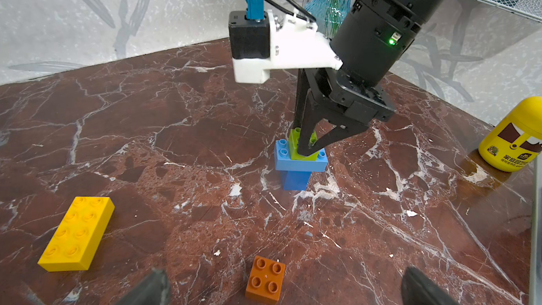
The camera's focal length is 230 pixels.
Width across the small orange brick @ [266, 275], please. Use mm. 31 mm
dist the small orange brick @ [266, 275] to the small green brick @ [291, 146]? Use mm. 134 mm
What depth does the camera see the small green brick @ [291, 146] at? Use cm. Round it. 28 cm
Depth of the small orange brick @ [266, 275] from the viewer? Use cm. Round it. 23 cm
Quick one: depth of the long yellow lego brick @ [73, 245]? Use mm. 213 mm
